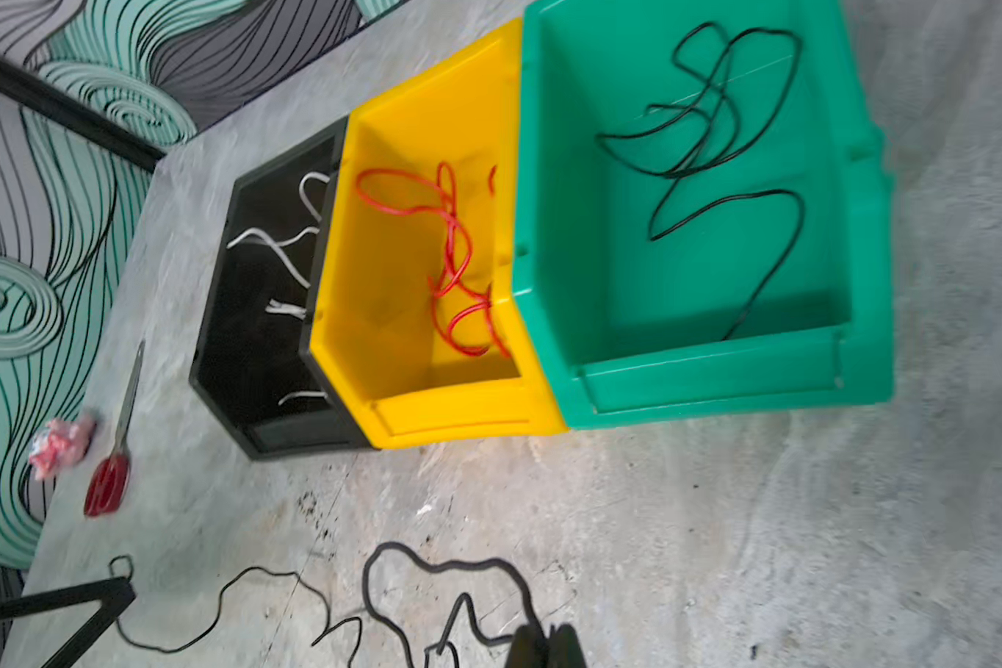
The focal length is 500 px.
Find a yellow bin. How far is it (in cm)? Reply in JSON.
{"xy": [422, 394], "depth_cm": 24.8}
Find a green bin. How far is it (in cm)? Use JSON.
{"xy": [632, 305], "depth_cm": 24.8}
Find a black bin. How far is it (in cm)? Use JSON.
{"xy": [245, 369], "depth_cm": 33.5}
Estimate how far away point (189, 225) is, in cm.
58.1
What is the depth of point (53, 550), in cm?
53.1
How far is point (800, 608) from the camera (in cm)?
18.4
